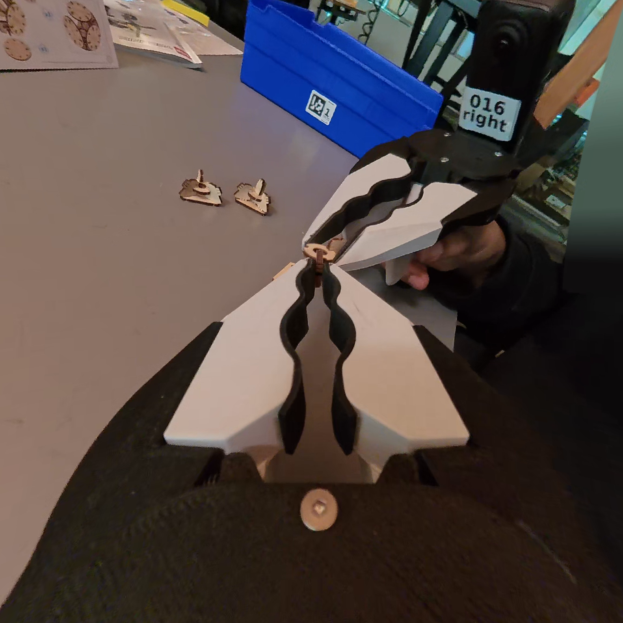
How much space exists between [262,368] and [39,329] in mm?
138

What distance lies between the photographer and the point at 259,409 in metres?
0.072

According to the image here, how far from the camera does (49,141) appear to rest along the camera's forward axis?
23.3 centimetres

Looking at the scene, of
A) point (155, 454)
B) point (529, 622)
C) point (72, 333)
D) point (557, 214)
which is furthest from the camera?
point (557, 214)

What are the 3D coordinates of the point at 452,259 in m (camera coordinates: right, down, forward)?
(0.113, -0.042, 0.246)

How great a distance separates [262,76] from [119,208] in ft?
1.163

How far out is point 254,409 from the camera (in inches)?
2.82

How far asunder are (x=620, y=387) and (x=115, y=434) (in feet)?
0.916

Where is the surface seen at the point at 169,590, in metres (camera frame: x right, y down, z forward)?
(-0.019, 0.037, 0.045)

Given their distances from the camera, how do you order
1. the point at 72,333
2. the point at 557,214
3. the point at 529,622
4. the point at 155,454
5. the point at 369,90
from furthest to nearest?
the point at 557,214, the point at 369,90, the point at 72,333, the point at 155,454, the point at 529,622

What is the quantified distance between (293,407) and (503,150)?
235mm

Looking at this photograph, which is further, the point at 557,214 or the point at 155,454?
the point at 557,214

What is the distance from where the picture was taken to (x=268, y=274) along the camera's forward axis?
23.8cm

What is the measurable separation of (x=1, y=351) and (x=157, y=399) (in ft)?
0.400

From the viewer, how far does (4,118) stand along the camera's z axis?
0.229 meters

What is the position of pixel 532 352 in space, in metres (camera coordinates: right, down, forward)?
(0.188, 0.034, 0.264)

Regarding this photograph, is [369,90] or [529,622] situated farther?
[369,90]

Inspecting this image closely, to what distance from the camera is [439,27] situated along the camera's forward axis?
1.280 metres

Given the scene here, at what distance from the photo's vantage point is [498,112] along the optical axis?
0.193 meters

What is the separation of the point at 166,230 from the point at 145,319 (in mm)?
78

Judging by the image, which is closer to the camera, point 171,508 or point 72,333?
point 171,508

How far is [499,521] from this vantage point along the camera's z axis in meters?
0.050

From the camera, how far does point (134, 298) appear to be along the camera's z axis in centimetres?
18.4
